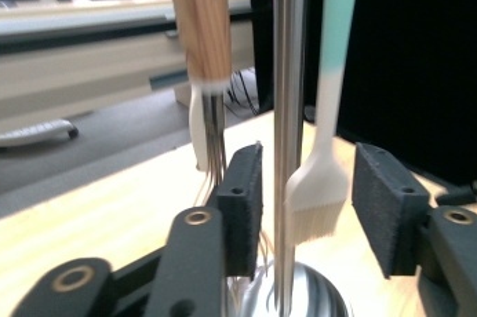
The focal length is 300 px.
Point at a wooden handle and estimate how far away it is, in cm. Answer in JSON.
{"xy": [200, 2], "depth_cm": 10.0}
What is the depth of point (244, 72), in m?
1.93
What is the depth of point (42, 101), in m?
1.14
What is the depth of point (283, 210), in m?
0.22
